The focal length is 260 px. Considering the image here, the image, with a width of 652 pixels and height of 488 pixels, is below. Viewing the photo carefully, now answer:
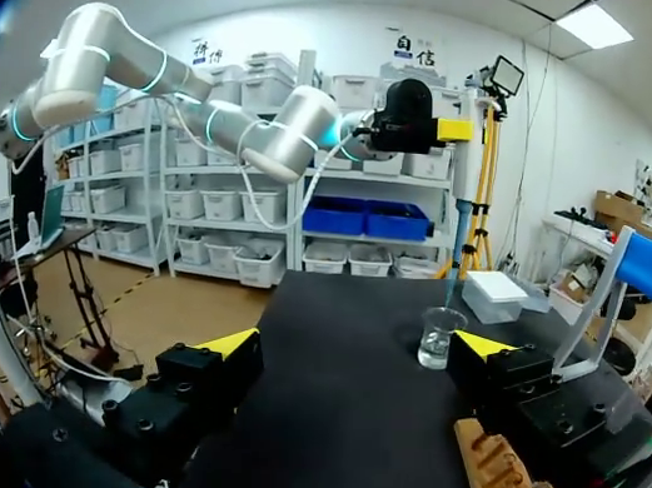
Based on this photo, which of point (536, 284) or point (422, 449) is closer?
point (422, 449)

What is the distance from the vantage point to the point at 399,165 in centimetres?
157.3

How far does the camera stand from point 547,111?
5.633 ft

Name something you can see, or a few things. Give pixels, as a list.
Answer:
- beaker (441, 338)

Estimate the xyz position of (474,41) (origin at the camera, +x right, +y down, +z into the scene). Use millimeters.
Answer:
(1326, -1922, 1633)

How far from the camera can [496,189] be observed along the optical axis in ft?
6.729

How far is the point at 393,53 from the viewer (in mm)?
1811

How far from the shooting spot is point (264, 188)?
2191 mm

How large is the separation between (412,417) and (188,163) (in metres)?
2.178

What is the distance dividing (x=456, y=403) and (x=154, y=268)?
8.370ft

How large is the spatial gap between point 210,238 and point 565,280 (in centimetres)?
310.4

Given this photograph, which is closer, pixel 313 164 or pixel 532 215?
pixel 313 164

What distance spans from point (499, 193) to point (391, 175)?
1279mm

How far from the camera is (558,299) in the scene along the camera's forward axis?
1.553 meters

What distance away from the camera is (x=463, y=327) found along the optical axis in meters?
0.323

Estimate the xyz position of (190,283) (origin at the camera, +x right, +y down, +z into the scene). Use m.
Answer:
(-1.181, 0.338, 2.065)

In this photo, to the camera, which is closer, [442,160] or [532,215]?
[442,160]

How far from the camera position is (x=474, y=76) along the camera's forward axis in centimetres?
134.6
